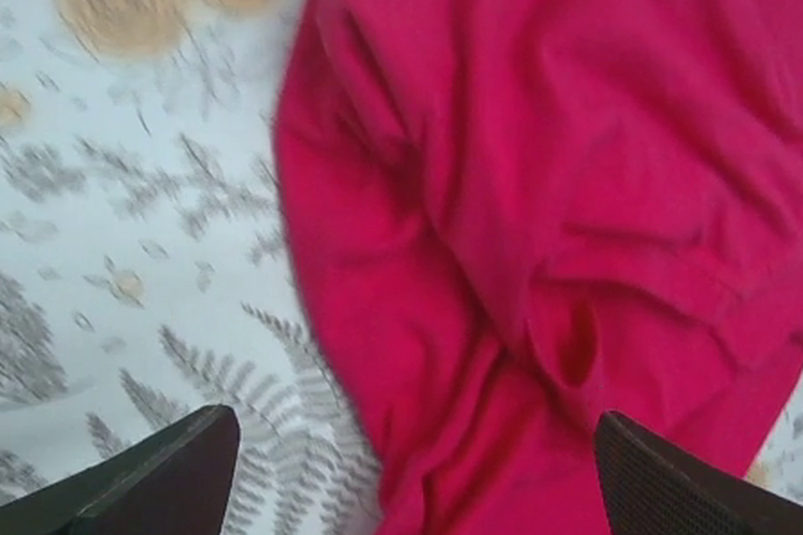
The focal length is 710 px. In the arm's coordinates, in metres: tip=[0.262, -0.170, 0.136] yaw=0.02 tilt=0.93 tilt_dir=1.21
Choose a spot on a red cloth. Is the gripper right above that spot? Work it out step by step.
Red cloth: pixel (568, 114)
Spot straight below the gripper: (268, 377)
Offset right in the image ≈ 0.088 m
Offset up in the image ≈ 0.091 m
Image right, in the arm's axes = (cos(yaw), sin(yaw)) = (cos(0.02), sin(0.02)) = (1.000, 0.020)
Image up, in the arm's axes = (-sin(yaw), cos(yaw)) = (-0.020, 1.000)
Move = offset right * image right + offset up * image up = 0.088 * (1.000, 0.020) + 0.091 * (-0.020, 1.000) = (0.086, 0.093) m
Goal = tip + move = (0.262, -0.170) + (0.086, 0.093) = (0.348, -0.077) m
Distance to move = sqrt(0.086^2 + 0.093^2) = 0.127 m
Lined up (within 0.02 m)? 0.127 >= 0.02, so no
